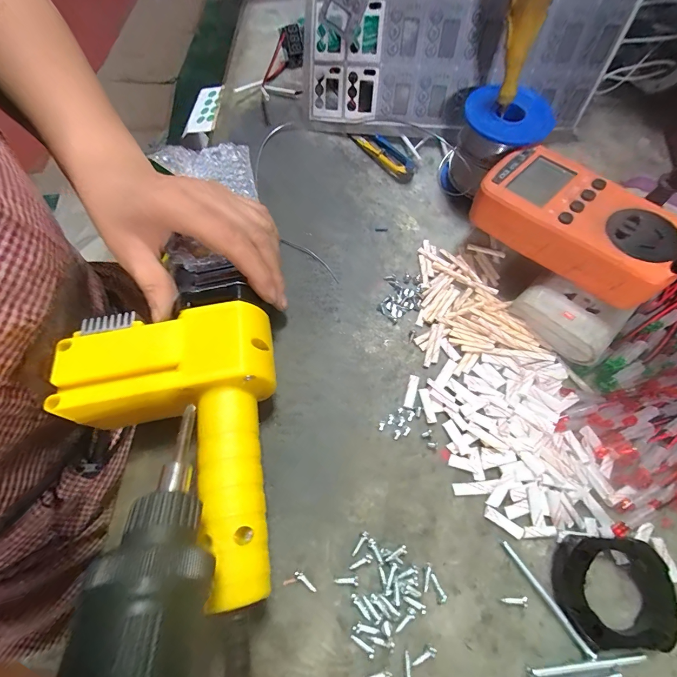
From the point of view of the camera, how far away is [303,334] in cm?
24.1

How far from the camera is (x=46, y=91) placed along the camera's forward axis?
22.7 centimetres

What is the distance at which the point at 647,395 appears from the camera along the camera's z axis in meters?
0.211

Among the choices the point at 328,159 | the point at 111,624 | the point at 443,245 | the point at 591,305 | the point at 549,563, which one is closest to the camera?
the point at 111,624

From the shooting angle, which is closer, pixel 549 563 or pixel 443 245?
pixel 549 563

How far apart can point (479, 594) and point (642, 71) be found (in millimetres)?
489

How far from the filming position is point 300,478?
7.93 inches

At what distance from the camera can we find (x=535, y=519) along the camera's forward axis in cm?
19.5

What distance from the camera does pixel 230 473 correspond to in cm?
16.5

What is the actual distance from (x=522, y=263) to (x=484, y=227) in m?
0.048

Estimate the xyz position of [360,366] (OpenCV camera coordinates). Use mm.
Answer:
(16, 20, 233)

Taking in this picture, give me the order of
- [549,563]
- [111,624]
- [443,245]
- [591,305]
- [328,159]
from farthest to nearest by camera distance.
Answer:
[328,159] → [443,245] → [591,305] → [549,563] → [111,624]

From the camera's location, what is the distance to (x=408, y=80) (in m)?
0.291

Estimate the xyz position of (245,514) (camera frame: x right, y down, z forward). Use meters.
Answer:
(-0.045, 0.085, 0.158)

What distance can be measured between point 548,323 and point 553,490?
0.352 ft

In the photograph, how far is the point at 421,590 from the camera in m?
0.181

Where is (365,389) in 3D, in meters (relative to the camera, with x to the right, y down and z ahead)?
(0.018, 0.035, 0.226)

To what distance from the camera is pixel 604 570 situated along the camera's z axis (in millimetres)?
187

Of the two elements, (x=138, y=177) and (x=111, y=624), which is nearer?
(x=111, y=624)

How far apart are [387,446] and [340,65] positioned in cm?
32.3

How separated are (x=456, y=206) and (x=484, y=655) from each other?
12.10 inches

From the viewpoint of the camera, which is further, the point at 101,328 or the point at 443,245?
the point at 443,245

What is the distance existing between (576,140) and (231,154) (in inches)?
13.40
